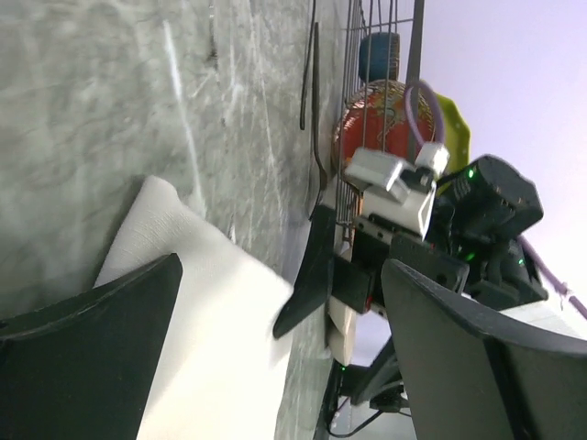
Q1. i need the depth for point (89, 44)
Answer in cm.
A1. Depth: 11.5 cm.

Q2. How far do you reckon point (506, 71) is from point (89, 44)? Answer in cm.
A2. That's roughly 77.5 cm.

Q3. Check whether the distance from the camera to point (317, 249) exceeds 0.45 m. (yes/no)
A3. No.

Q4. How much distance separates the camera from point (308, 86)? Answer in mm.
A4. Estimated at 381 mm.

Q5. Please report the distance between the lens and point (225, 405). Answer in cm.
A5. Close to 23.0 cm.

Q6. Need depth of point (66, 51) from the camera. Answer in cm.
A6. The depth is 10.7 cm.

